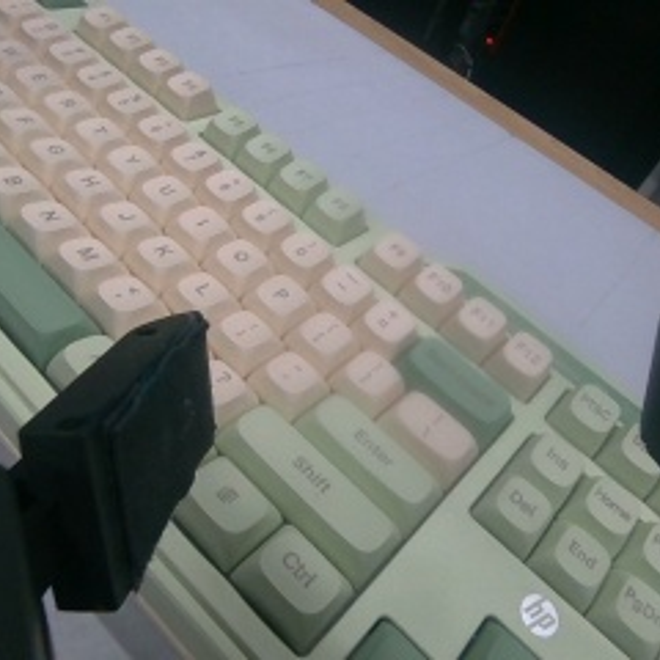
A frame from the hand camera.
Someone faces the lens and wants the Ctrl key at [287, 578]. Starting from the green space bar, which way should they reach, their right or left? Return JSON.
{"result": "left"}
If a hook dragged the keyboard at [433, 512] horizontally until it reached the nearer side edge of the picture, would it move right or left? Return JSON.
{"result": "right"}
If a tracker's offset is estimated x minus true x (rightward positive), and it put the estimate on the green space bar when the truth was the Ctrl key at [287, 578], is the offset positive or negative? Return JSON.
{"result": "negative"}
If the image were mirrored left to right before planning, on which side, right or left, would the keyboard at [433, 512] appear? Return JSON.
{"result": "left"}
